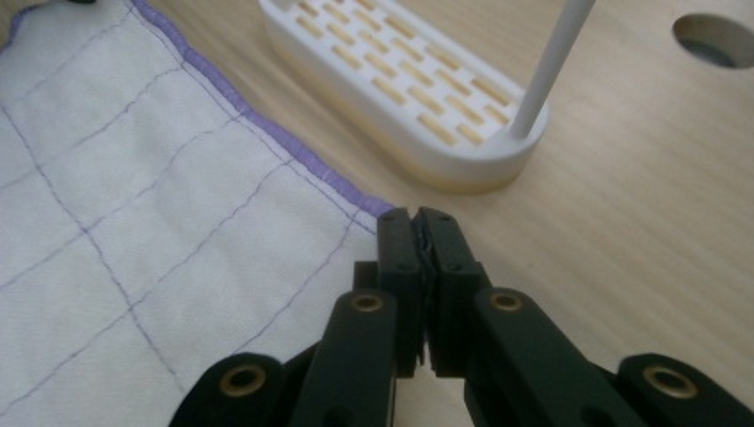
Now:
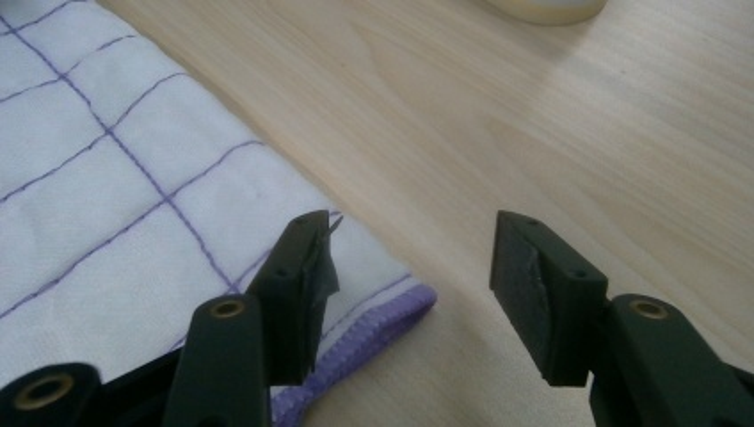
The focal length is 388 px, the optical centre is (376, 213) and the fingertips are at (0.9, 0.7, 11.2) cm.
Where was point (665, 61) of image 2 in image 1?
[581, 252]
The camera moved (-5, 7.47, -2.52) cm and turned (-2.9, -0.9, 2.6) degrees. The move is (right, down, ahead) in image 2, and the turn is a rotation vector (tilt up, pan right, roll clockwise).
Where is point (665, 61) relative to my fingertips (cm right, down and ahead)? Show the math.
Match in image 1: (581, 252)
Lens distortion: small
With the camera's turn undone = (581, 252) rotated by (2.9, 0.9, -2.6) degrees = (589, 223)
Shift in y = 223 − 61 = 162 px
Pixels from centre = 223 − 213 = 10 px
Depth = (focal length × move down − pixels from centre × move ahead) ÷ shift = (388 × 7.47 − 10 × (-2.52)) ÷ 162 = (2898.36 − (-25.2)) ÷ 162 = 2923.56 ÷ 162 = 18.0 cm
Right of the camera ≈ 13.6 cm
Down from the camera ≈ -7.2 cm
Offset = (right, down, depth) − fingertips = (13.6, -7.2, 18.0) − (0.9, 0.7, 11.2) = (12.7, -7.9, 6.8) cm
Would the fingertips close on that exact spot? no
